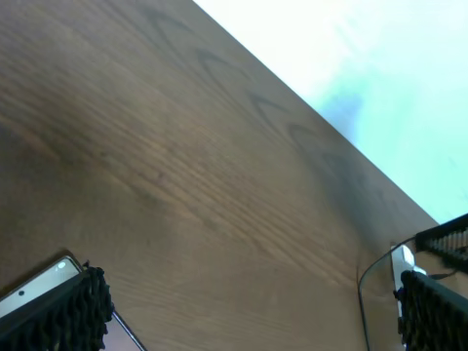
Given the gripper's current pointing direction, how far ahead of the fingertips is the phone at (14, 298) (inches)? 3.6
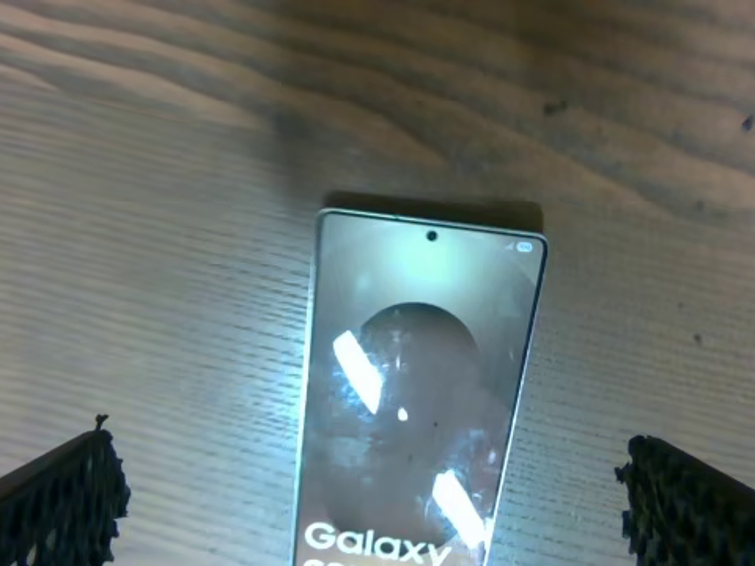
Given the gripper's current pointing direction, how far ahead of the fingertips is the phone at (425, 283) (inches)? 3.4
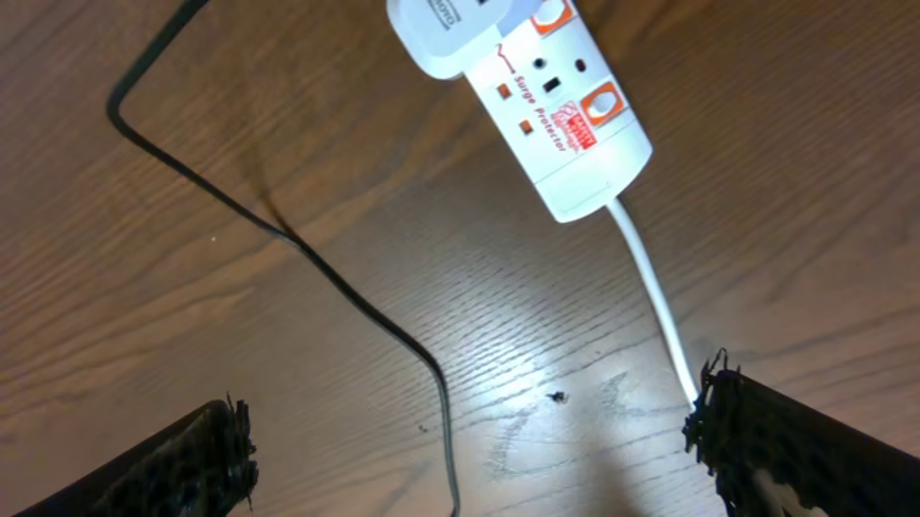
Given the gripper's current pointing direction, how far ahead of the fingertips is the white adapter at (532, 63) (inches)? 7.5
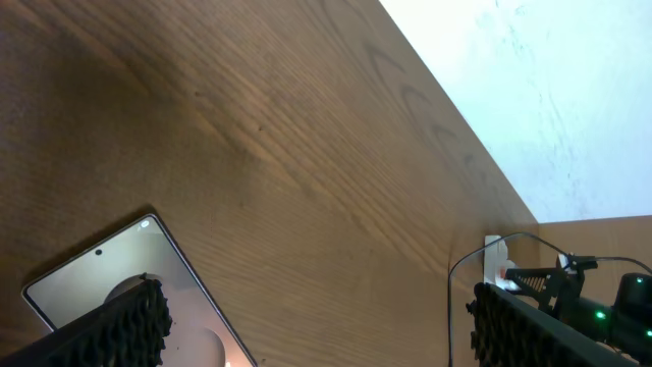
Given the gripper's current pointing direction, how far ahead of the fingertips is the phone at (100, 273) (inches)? 3.4
